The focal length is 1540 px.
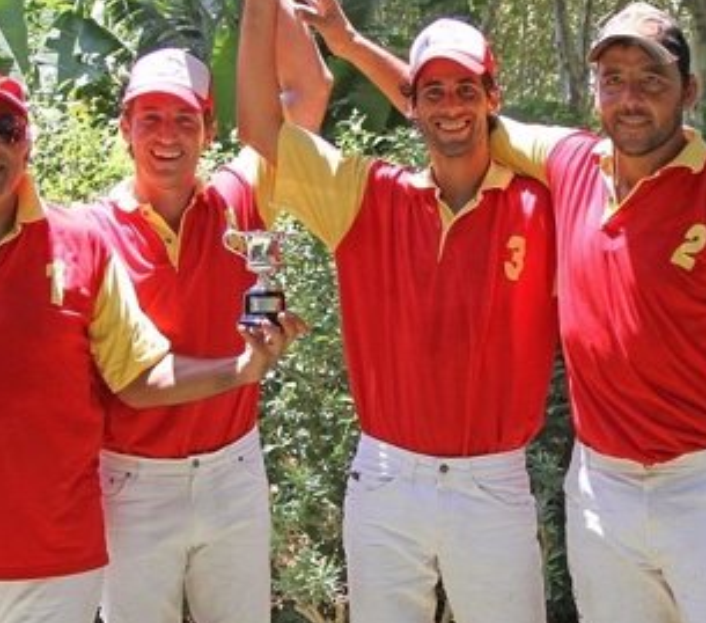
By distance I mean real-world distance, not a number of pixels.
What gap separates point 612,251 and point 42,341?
1357 mm

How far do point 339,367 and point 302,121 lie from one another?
232 cm

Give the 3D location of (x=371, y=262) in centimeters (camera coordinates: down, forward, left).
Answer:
(-13, 396, -5)

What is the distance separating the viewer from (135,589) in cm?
399

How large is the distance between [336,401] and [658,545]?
281 centimetres

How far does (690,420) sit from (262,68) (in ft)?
4.59

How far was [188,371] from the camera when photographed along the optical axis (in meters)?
3.79

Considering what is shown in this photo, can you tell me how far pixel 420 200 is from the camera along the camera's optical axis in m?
3.95

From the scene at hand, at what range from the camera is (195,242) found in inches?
160

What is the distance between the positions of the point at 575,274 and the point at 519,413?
377 mm

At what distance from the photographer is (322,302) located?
21.1 ft

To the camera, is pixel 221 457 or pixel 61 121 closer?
pixel 221 457

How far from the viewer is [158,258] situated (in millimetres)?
4036

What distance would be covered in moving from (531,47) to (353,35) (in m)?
26.5

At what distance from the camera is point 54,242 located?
12.1 feet

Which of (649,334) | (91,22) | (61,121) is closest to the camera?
(649,334)

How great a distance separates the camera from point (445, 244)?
3.88 meters

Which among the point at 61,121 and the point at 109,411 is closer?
the point at 109,411

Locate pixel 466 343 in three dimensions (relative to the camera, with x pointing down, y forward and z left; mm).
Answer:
(80, 3801, -280)

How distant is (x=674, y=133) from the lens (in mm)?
3712

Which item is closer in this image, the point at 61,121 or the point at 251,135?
the point at 251,135

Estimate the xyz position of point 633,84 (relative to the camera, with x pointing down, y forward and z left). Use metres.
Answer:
(-0.54, 3.67, -0.67)

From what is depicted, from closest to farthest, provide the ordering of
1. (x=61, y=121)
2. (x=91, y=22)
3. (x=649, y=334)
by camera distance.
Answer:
1. (x=649, y=334)
2. (x=61, y=121)
3. (x=91, y=22)
